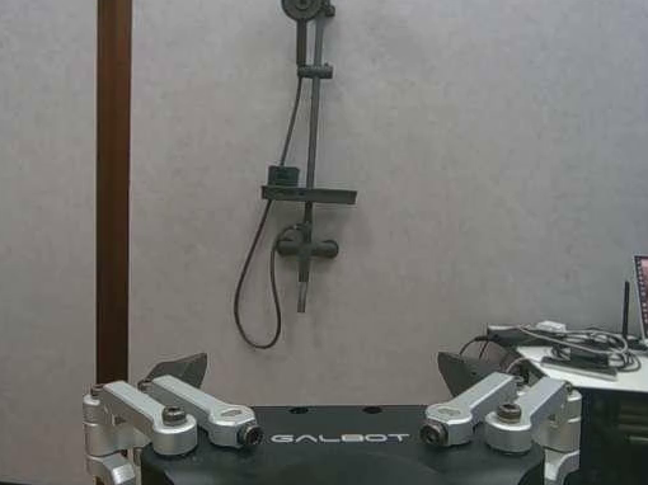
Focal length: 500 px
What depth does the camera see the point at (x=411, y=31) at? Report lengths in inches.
60

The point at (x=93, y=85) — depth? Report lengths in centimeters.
155

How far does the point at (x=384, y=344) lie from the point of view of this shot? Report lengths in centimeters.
161

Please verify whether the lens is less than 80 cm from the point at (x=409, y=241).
No

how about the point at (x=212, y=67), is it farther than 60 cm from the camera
Yes

